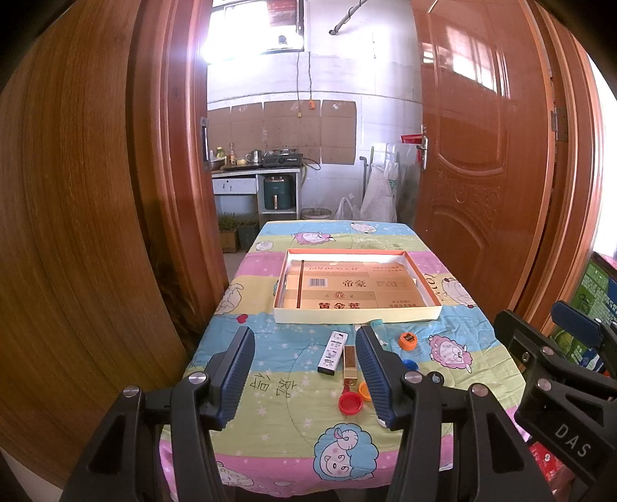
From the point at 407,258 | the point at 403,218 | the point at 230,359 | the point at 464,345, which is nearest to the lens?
the point at 230,359

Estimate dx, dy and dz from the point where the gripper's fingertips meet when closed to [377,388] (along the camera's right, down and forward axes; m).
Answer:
(0.028, 0.011, -0.049)

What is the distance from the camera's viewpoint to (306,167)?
2.123m

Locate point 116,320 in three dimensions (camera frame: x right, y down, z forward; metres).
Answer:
(-0.203, 0.054, 0.189)

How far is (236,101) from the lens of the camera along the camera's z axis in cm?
185.7

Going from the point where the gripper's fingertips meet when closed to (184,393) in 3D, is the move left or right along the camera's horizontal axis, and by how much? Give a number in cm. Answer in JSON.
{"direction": "left", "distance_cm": 4.1}

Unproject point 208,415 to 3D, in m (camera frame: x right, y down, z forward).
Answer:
(-0.032, 0.047, 0.062)

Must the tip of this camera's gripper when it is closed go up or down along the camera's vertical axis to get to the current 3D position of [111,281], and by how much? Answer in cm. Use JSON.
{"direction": "up", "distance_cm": 2.3}

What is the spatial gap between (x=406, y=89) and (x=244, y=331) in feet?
8.680

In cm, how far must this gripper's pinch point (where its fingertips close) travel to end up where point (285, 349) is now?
23.5

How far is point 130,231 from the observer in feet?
0.689

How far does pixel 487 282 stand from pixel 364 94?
81.91 inches

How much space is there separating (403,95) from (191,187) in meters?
2.428

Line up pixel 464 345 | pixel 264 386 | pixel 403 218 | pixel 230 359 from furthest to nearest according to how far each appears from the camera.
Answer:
pixel 403 218
pixel 464 345
pixel 264 386
pixel 230 359

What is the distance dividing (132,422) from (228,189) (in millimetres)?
1986

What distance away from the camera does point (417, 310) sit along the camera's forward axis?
37.6 centimetres

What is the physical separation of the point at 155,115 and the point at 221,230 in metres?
1.953

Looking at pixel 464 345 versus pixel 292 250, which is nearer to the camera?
pixel 464 345

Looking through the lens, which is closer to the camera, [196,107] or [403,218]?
[196,107]

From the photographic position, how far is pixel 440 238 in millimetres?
986

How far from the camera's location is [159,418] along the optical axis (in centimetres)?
6.0

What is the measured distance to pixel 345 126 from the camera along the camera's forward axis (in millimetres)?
1964

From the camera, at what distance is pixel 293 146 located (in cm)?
208.1

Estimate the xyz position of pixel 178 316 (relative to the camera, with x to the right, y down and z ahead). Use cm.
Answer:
(-19.8, 7.1, 32.4)

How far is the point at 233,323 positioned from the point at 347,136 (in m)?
2.193

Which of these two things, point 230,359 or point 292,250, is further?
point 292,250

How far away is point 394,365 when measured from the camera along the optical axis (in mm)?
84
